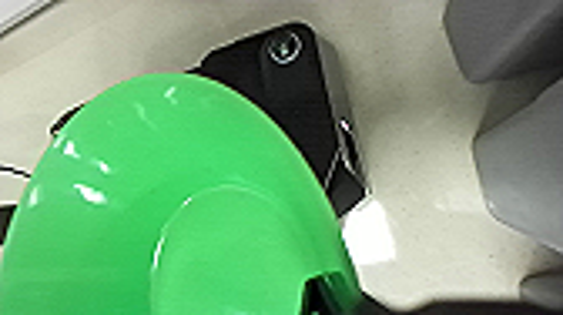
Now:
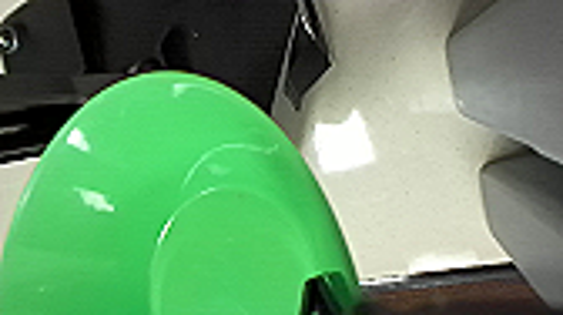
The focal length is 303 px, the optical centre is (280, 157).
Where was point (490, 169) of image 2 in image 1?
[531, 283]
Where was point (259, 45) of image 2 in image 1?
hidden
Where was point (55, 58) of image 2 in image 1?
hidden
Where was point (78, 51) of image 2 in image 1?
hidden
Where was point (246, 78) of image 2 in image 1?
hidden
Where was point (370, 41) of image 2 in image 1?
[394, 135]
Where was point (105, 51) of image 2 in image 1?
hidden
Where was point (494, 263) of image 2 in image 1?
out of view
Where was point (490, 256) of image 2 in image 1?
out of view
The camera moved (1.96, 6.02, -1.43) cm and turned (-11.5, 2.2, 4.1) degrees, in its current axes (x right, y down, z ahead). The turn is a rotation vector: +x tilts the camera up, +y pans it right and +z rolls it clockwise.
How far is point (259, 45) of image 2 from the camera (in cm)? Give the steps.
In image 1: hidden, so can't triangulate
Depth by eye ≈ 45.6 cm
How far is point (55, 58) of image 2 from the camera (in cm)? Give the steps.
In image 1: hidden, so can't triangulate
Depth by eye ≈ 56.1 cm
